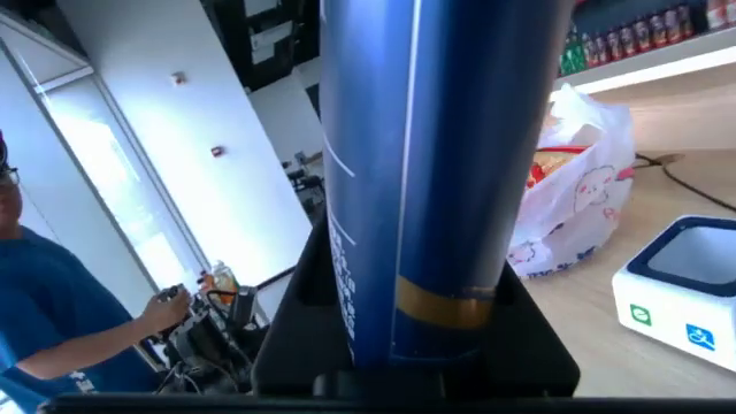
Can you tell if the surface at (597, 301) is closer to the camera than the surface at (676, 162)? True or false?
true

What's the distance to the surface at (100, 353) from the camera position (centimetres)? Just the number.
89.8

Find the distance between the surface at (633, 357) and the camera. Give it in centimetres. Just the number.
30.8

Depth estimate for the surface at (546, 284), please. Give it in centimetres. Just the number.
45.4

